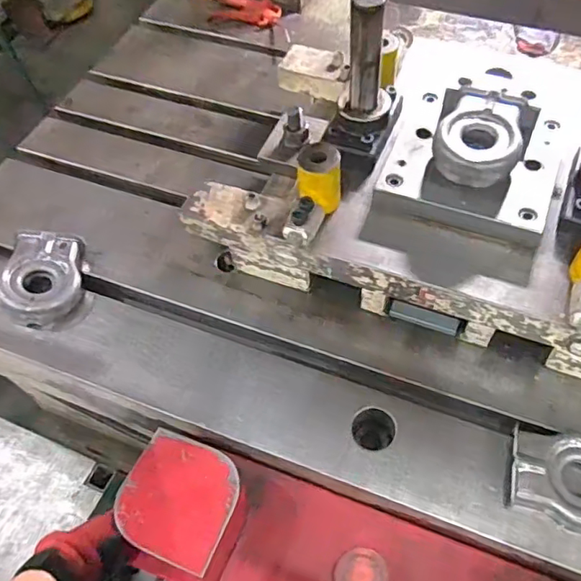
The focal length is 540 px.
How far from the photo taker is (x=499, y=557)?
0.55 m

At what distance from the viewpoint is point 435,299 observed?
618 mm

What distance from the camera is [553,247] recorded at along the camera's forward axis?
621mm

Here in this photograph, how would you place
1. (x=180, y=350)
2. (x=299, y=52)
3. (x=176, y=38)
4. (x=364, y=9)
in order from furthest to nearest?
(x=176, y=38), (x=299, y=52), (x=180, y=350), (x=364, y=9)

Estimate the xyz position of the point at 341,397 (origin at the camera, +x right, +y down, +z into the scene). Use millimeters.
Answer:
(63, 132, 651)

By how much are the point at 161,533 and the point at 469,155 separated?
1.764 feet

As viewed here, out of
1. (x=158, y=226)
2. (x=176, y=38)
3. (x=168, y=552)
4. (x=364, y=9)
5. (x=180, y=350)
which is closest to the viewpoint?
(x=168, y=552)

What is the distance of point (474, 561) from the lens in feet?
1.83

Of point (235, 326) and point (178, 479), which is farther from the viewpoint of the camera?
point (235, 326)

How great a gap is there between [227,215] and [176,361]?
0.19 m

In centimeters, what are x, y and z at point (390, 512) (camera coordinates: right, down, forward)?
(11.4, 25.2, 59.4)

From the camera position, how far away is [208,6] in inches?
46.42

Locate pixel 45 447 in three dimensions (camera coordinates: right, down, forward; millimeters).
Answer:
(-450, 292, 1013)

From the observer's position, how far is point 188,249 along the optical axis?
2.519ft

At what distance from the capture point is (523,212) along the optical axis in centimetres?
61.7

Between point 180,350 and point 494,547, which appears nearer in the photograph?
point 494,547

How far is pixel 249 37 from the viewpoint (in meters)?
1.08

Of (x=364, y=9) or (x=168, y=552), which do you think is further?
(x=364, y=9)

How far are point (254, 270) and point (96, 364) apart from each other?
0.23 m

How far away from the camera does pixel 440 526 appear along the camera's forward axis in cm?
57.3

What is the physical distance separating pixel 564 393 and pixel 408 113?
411 mm

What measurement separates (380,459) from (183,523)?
0.751 feet

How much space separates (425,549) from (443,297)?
0.28 metres
